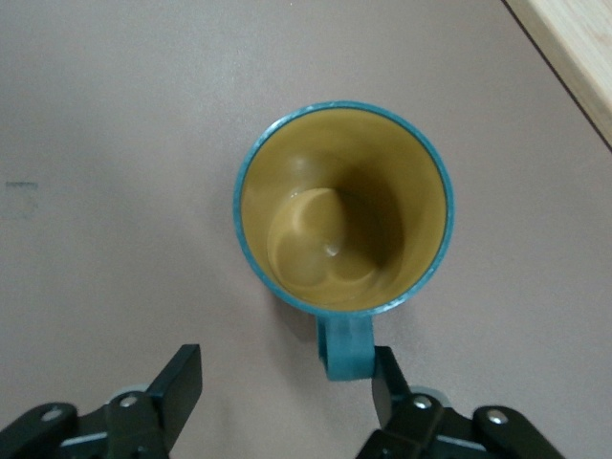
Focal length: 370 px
the cup aperture needed	8.0 cm
depth of the cup	22.8 cm
